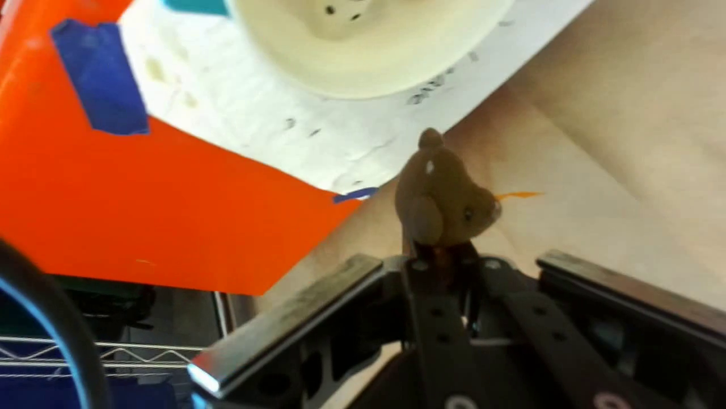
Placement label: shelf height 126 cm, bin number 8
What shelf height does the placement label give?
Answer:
126 cm
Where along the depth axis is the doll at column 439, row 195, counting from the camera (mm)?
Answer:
133 mm or so.
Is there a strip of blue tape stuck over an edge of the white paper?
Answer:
Yes, a strip of blue tape is stuck over the paper's edge.
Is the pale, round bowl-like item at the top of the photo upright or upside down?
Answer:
Upright
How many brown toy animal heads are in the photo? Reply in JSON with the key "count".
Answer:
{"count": 1}
